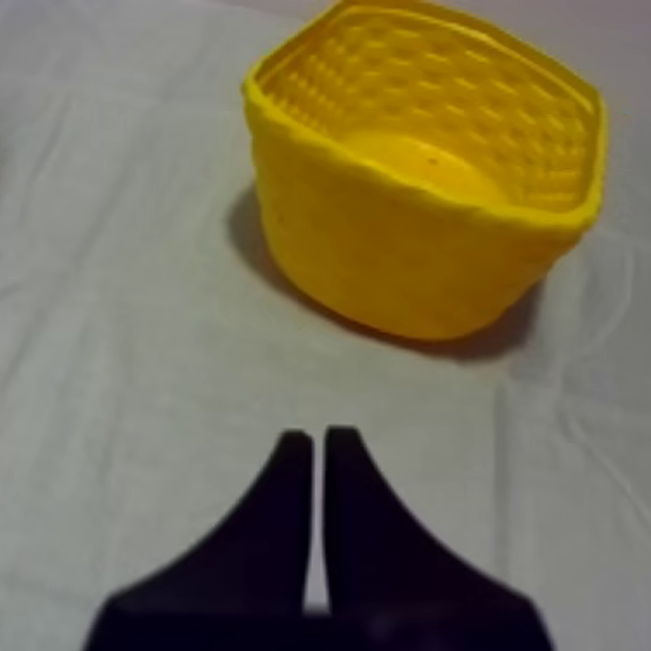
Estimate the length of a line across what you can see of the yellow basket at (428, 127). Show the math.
Actual span ≈ 17.0 cm
Opposite edges: (247, 76), (564, 252)
Apparent span = √((564 - 247)² + (252 - 76)²) = 363 px
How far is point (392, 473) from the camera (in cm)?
30.4
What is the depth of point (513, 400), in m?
0.349
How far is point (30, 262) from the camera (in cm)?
32.9
